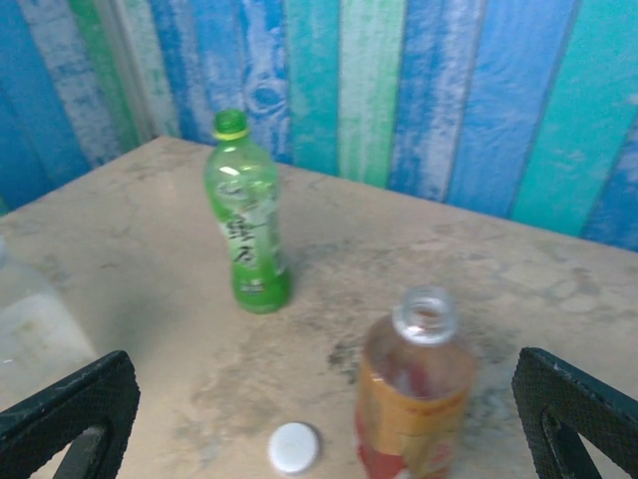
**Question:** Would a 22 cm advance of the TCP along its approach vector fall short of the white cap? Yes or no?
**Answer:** No

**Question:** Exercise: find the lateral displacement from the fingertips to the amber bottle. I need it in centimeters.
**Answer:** The sideways correction needed to align the end effector with the amber bottle is 4.9 cm to the right.

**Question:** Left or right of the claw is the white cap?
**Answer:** To bring the tool in line with the white cap, nudge it left.

